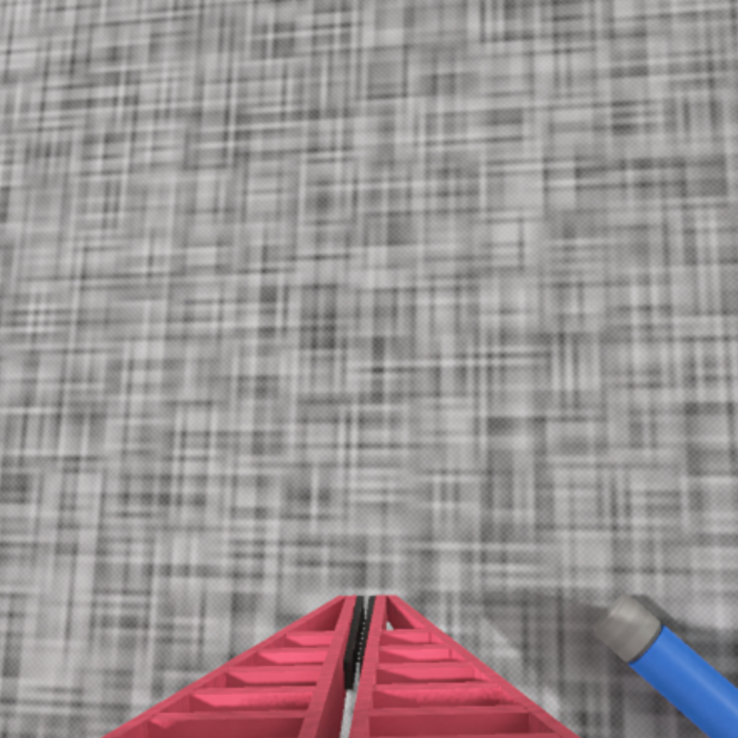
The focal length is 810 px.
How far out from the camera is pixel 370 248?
20.1 centimetres

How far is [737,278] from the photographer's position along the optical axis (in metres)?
0.183

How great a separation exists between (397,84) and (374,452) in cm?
9.4

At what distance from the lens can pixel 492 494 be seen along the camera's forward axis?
7.20 inches

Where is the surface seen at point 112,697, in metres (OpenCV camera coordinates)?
(-0.060, 0.076, 0.189)

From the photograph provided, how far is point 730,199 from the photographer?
187 millimetres

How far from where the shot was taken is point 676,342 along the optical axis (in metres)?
0.182

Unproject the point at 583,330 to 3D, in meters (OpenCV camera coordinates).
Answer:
(0.050, -0.009, 0.187)

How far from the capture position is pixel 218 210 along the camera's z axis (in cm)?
21.1

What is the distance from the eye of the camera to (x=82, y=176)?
0.221m

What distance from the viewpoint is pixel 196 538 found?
19.4 cm

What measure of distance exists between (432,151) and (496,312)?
0.045m

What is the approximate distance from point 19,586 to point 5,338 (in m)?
0.063

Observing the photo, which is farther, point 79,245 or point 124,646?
point 79,245

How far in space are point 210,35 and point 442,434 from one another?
125 millimetres

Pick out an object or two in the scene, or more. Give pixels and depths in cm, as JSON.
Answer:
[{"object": "marker", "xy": [717, 705], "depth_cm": 15.5}]
